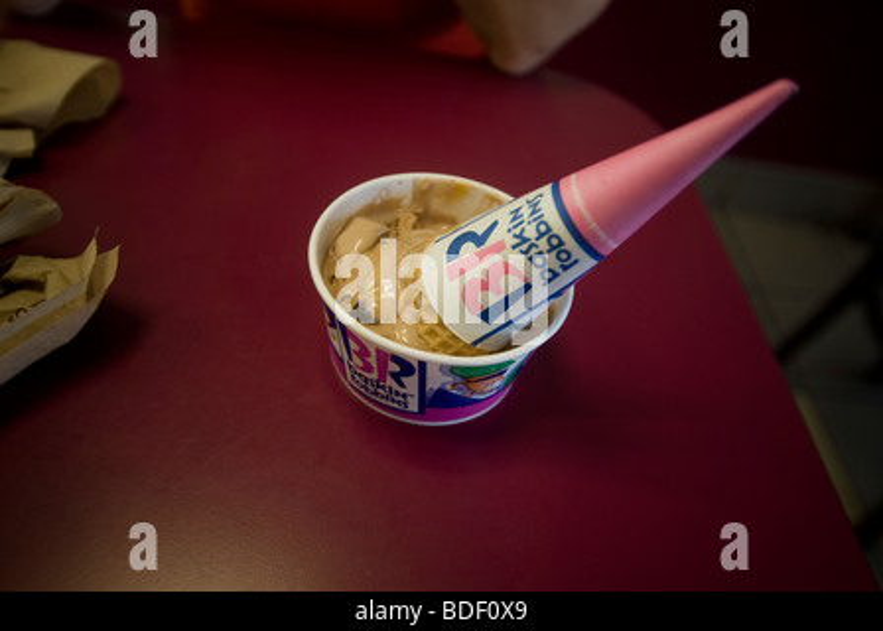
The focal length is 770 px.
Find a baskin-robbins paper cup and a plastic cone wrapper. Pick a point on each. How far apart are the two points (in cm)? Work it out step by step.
Baskin-robbins paper cup: at (403, 363), depth: about 25.7 cm
Plastic cone wrapper: at (574, 225), depth: about 24.5 cm
Difference in the image plane: about 7.1 cm
Depth difference = 25.7 - 24.5 = 1.2 cm
Straight-line distance = sqrt(difference in the image plane^2 + depth difference^2) = sqrt(7.1^2 + 1.2^2) = 7.2 cm
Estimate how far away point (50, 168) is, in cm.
35.6
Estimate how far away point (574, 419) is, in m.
0.298
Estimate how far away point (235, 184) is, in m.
0.368
